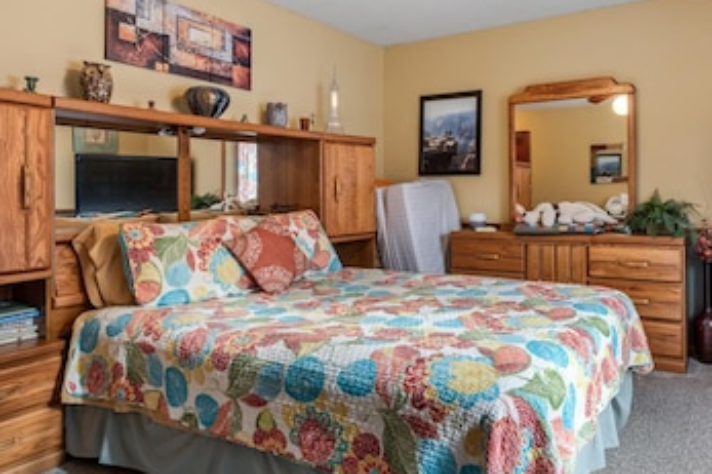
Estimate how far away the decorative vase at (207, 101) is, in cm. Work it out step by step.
Edges: (184, 101), (231, 101)
Actual size: about 26.7 cm
Apparent size = 231 - 184 = 47 px
Focal length: about 540 px
Distance from the camera = focal length * actual size / apparent size = 540 * 26.7 / 47 = 306.8 cm
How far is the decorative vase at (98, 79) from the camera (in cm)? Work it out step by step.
Edges: (96, 61), (96, 102)
Actual size: about 19.4 cm
Apparent size = 102 - 61 = 41 px
Distance from the camera = focal length * actual size / apparent size = 540 * 19.4 / 41 = 255.5 cm
